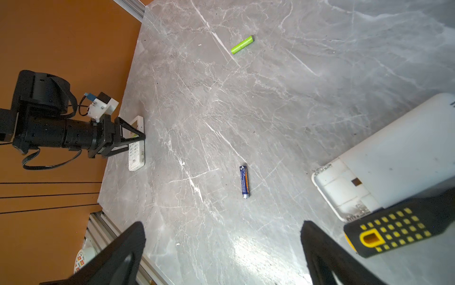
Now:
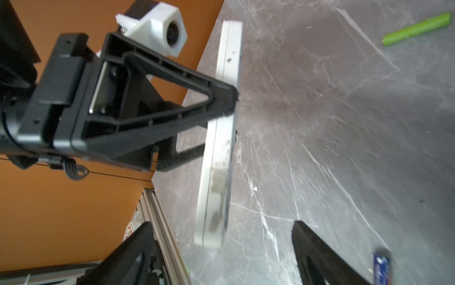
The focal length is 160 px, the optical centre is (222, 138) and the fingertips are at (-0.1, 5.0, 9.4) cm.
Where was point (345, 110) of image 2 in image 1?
[222, 94]
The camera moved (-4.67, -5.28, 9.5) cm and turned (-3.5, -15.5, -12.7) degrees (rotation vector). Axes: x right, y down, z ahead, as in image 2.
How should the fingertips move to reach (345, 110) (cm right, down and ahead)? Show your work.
Match in image 1: (222, 94)
Lens distortion: small
Without the rotation = (222, 94) rotated by (3.5, 15.5, 12.7) degrees = (278, 87)
Parallax in x = 278 − 345 = -67 px
Pixels from centre = 278 − 222 = 56 px
Depth = (focal length × move right − pixels from centre × move ahead) / parallax = (160 × (-4.67) − 56 × 9.5) / (-67) = (-747.2 − 532) / (-67) = -1279.2 / (-67) = 19.1 cm
Right of the camera ≈ 14.7 cm
Down from the camera ≈ -3.1 cm
From the fingertips = (right, down, depth) − fingertips = (14.7, -3.1, 19.1) − (-0.1, 5.0, 9.4) = (14.8, -8.1, 9.7) cm
Between the fingers? no
